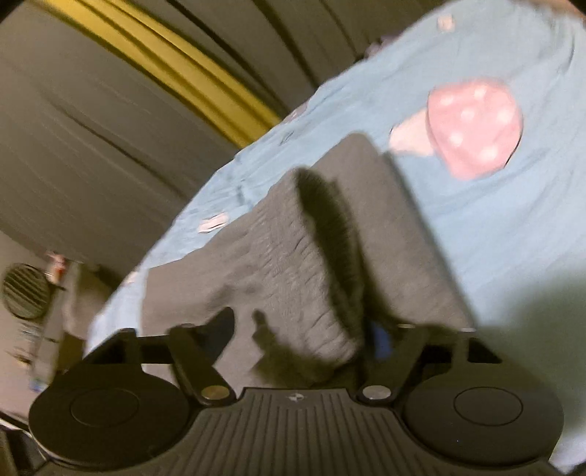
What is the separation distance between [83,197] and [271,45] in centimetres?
130.4

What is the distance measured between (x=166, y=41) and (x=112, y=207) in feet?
3.168

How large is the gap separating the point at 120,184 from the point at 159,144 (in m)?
0.352

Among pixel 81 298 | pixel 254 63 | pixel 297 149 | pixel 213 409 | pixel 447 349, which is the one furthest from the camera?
pixel 81 298

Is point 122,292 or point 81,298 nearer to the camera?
point 122,292

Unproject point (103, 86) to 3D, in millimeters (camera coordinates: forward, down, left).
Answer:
(830, -727, 868)

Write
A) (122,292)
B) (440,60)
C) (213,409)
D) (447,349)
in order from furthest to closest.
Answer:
(122,292) > (440,60) > (447,349) > (213,409)

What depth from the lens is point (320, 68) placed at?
0.976 m

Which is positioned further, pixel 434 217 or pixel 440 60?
pixel 440 60

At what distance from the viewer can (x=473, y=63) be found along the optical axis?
217 millimetres

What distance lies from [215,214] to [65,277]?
1910 mm

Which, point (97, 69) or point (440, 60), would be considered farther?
point (97, 69)

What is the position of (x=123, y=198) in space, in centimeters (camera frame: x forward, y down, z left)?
(127.7, -27.4, 96.1)

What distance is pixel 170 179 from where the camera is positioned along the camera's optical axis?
1256 mm

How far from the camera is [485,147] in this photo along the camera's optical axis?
0.182m

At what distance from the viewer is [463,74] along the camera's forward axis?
0.223 m

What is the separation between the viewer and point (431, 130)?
0.227 m

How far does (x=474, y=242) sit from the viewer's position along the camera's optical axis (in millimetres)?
163

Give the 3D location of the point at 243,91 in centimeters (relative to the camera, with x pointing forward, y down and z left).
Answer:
(96.0, -63.3, 21.7)

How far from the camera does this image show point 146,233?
4.836ft

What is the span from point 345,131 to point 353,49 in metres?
0.925

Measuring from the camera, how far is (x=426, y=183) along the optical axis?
215mm

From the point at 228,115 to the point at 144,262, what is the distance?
2.350ft
